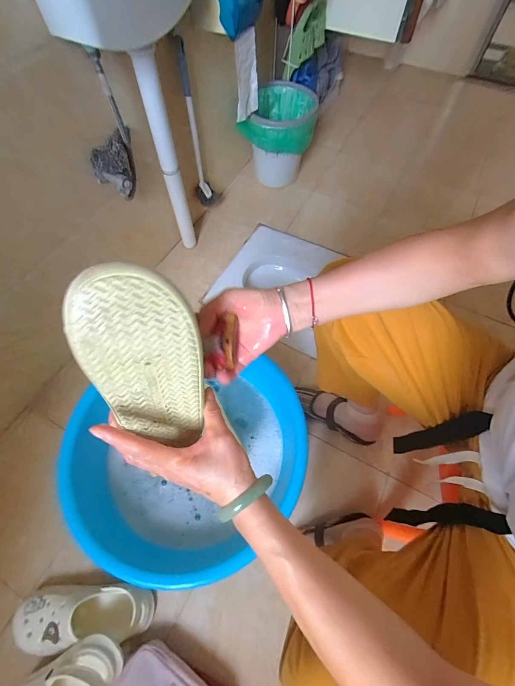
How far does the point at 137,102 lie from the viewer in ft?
2.344

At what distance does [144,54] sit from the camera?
62.6cm

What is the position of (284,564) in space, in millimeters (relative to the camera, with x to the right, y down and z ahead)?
(25, 201, 283)

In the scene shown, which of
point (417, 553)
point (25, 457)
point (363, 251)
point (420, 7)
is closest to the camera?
point (417, 553)

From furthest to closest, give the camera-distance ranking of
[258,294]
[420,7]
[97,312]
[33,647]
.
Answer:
1. [420,7]
2. [33,647]
3. [258,294]
4. [97,312]

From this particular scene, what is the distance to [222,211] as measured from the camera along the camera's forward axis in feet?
3.880

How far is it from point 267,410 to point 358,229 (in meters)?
0.910

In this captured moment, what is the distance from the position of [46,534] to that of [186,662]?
0.405 meters

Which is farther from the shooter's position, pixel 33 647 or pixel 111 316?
pixel 33 647

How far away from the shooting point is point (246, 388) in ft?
2.700

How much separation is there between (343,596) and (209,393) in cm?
22.3

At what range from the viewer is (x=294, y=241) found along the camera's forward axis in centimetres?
112.6

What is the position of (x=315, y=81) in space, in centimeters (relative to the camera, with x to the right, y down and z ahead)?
(25.2, -113.3, 135.0)

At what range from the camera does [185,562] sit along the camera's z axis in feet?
1.925

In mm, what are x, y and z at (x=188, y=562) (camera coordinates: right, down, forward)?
(-130, 414, 589)

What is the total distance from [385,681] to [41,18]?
0.935m

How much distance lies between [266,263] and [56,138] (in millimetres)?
675

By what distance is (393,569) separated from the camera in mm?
382

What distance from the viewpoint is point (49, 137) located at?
2.010 ft

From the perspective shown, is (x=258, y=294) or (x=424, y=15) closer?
(x=258, y=294)

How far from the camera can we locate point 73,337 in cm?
24.7

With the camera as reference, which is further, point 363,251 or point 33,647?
point 363,251

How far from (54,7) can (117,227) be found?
1.324ft
